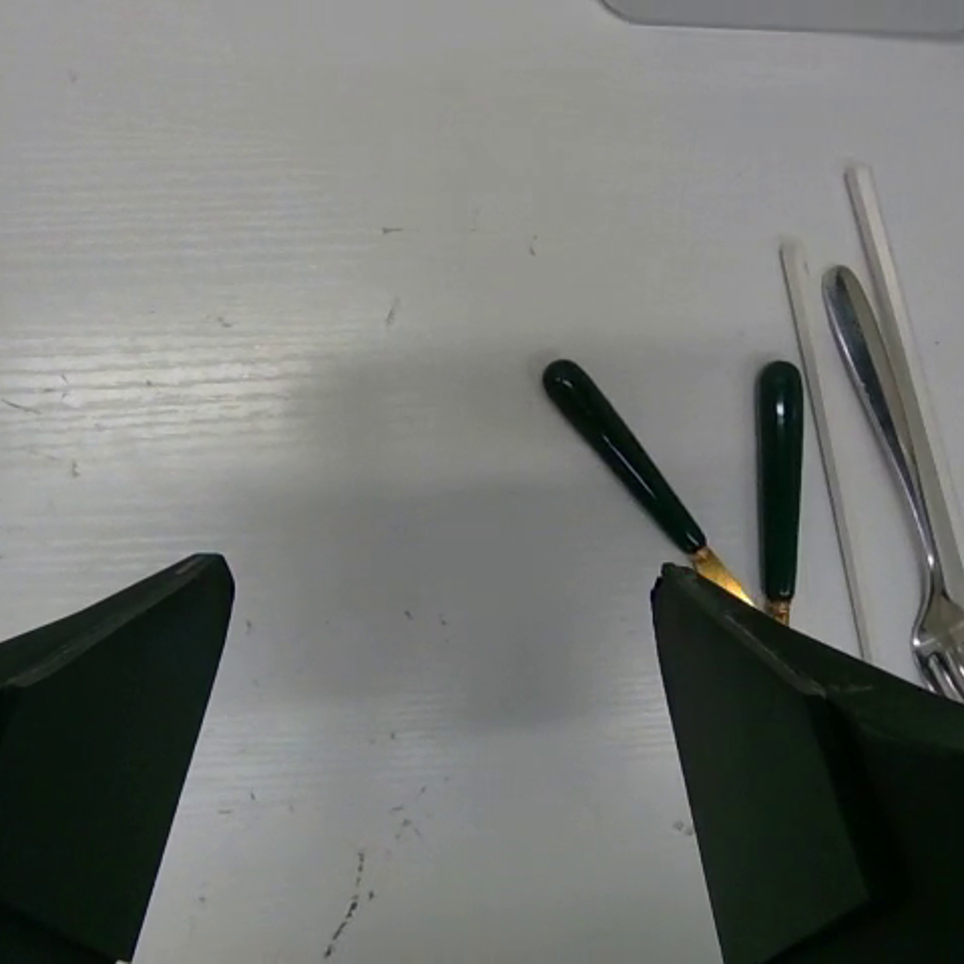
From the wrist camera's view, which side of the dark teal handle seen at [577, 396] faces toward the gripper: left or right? Left
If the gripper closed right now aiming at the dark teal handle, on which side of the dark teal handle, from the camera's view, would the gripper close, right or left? Left
